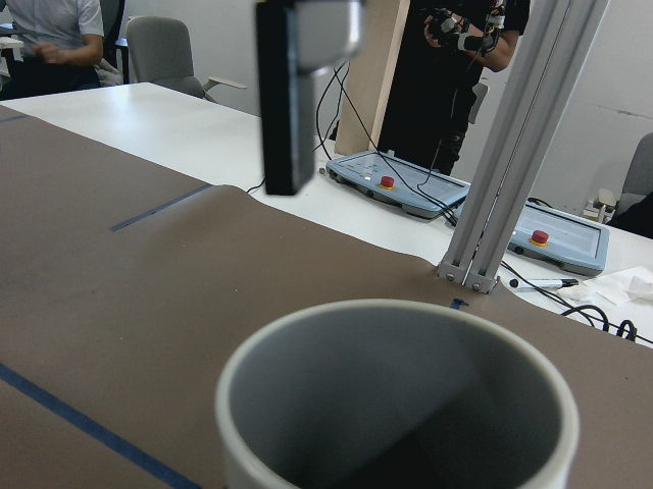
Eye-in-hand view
[INFO] point (372, 159) distance from lens: 117 cm.
[INFO] point (97, 92)-point (37, 335) closer to camera: Point (37, 335).
[INFO] estimated depth of point (574, 72): 45 cm.
[INFO] depth of point (434, 342): 15 cm.
[INFO] depth to point (482, 247): 55 cm.
[INFO] point (437, 125) camera distance: 149 cm.
